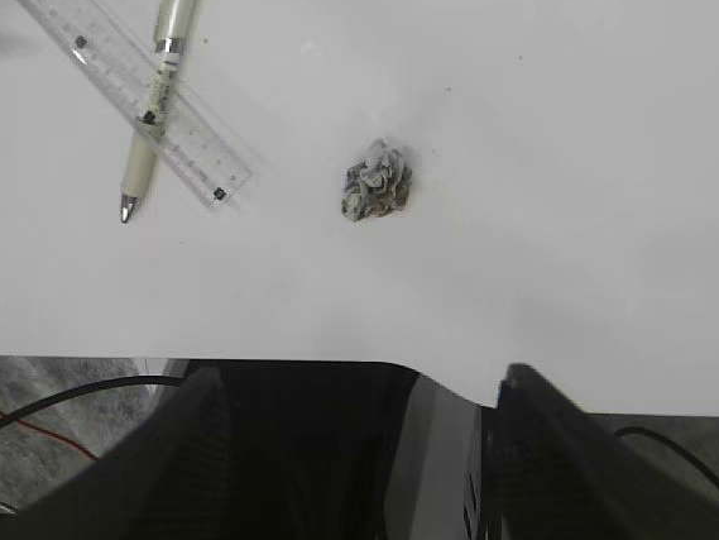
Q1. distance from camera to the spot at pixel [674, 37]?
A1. 0.258m.

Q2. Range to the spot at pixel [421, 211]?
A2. Roughly 0.295m from the viewpoint.

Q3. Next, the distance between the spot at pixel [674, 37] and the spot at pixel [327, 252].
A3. About 0.179m apart.

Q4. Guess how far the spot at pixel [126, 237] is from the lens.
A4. Roughly 0.325m from the viewpoint.

